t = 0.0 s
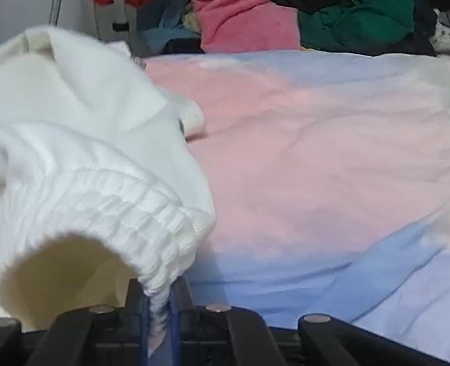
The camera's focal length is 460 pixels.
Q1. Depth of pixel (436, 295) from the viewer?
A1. 11.4 inches

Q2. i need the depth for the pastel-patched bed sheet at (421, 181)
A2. 15.5 inches

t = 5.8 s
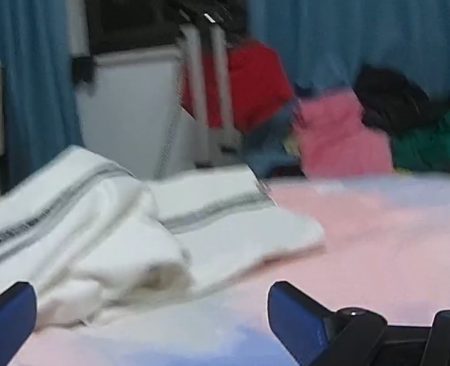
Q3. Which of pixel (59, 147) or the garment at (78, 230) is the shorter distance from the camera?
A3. the garment at (78, 230)

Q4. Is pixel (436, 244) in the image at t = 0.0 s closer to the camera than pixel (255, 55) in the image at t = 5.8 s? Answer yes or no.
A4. yes

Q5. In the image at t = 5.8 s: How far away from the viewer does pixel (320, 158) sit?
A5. 58.6 inches

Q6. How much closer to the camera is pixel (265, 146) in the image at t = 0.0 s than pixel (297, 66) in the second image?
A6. 52.3 inches

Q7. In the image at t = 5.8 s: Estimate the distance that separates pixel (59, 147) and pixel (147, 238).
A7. 66.7 inches

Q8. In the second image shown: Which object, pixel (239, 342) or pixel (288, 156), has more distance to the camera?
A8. pixel (288, 156)

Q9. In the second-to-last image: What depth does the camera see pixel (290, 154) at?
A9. 17.0 inches

